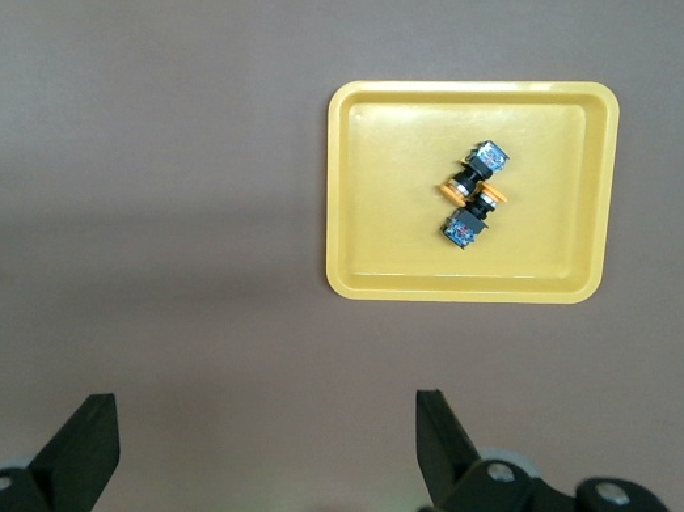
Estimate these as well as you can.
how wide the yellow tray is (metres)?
0.334 m
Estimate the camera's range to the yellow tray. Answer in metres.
Approximately 0.621 m.
